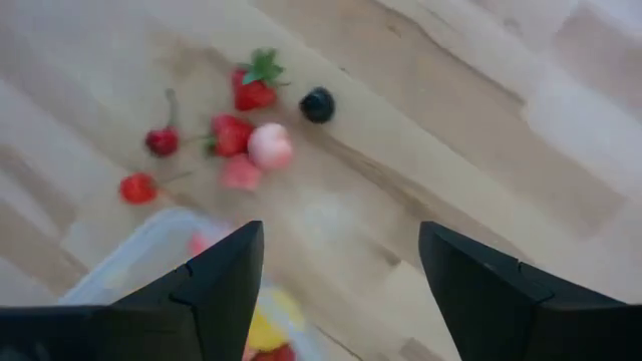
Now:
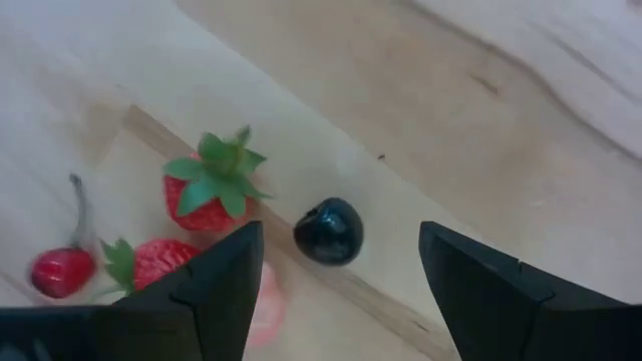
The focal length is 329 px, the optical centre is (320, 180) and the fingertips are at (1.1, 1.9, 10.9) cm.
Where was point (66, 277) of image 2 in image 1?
[165, 144]
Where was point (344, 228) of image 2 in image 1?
[325, 102]
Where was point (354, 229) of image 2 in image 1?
[330, 100]
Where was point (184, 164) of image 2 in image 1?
[243, 66]
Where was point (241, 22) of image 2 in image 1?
out of view
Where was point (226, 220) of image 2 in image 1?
[264, 93]
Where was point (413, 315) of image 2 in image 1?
[363, 158]
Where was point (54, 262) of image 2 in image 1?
[157, 136]
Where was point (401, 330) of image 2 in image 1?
[358, 167]
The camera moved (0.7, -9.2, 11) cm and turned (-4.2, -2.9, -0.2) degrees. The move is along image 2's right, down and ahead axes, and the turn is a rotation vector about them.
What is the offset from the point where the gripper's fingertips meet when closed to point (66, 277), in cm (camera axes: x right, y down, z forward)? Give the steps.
Match in image 1: (165, 144)
Lens distortion: small
Corrected for the turn = (165, 144) rotated by (4.2, 2.9, 0.2) degrees = (184, 120)
Parallax in y = 120 - 277 = -157 px
Pixels from centre = 120 - 180 = -60 px
Depth = (focal length · move down - pixels from centre · move ahead) / parallax = (329 · (-9.2) - (-60) · 11) / (-157) = (-3026.8 - (-660)) / (-157) = -2366.8 / (-157) = 15.1 cm
Right of the camera ≈ -11.8 cm
Down from the camera ≈ 4.5 cm
Offset = (right, down, depth) - fingertips = (-11.8, 4.5, 15.1) - (1.1, 1.9, 10.9) = (-12.9, 2.6, 4.2) cm
Between the fingers? no
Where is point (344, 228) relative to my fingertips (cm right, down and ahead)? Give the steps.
Match in image 1: (325, 102)
Lens distortion: small
Corrected for the turn = (325, 102) rotated by (4.2, 2.9, 0.2) degrees = (342, 76)
Parallax in y = 76 - 228 = -152 px
Pixels from centre = 76 - 180 = -104 px
Depth = (focal length · move down - pixels from centre · move ahead) / parallax = (329 · (-9.2) - (-104) · 11) / (-152) = (-3026.8 - (-1144)) / (-152) = -1882.8 / (-152) = 12.4 cm
Right of the camera = (x - centre x) · depth / focal length = (344 - 320) · 12.4 / 329 = 0.9 cm
Down from the camera = (y - centre y) · depth / focal length = (228 - 180) · 12.4 / 329 = 1.8 cm
Offset = (right, down, depth) - fingertips = (0.9, 1.8, 12.4) - (1.1, 1.9, 10.9) = (-0.2, -0.1, 1.5) cm
Between the fingers? maybe
